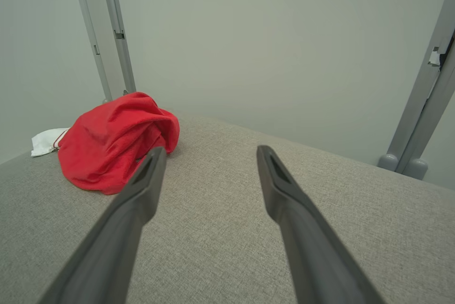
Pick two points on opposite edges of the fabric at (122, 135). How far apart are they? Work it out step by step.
Real size ≈ 15.2 cm
Endpoints: (67, 178), (159, 108)
Size in pixels = √((159 − 67)² + (178 − 108)²) = 116 px
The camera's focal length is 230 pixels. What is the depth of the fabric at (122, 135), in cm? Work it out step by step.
Depth = focal length × real size ÷ size in pixels = 230 × 15.2 ÷ 116 = 30.1 cm
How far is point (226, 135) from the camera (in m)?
0.394
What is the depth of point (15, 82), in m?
0.589
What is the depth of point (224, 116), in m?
0.742
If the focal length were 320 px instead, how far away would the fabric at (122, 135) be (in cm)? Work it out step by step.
Depth = focal length × real size ÷ size in pixels = 320 × 15.2 ÷ 116 = 41.9 cm
